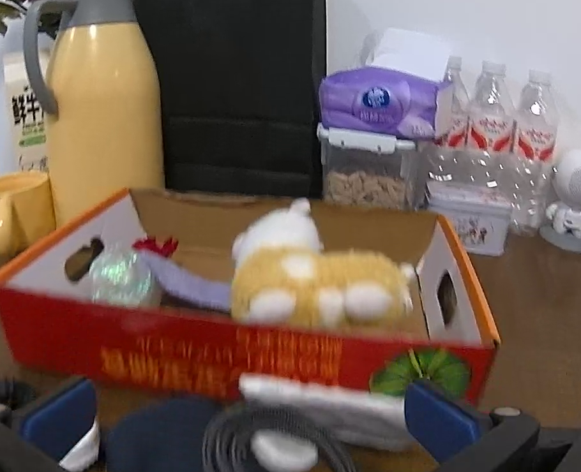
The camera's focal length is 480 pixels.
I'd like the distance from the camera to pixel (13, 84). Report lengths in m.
About 0.537 m.
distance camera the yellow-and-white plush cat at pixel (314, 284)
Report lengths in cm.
About 25.9 cm.
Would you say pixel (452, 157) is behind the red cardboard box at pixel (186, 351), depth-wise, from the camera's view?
Yes.
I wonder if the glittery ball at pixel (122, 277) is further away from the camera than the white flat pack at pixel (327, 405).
Yes.
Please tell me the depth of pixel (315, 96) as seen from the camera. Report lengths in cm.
About 54.3 cm.
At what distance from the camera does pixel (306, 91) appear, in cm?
About 53.7 cm.
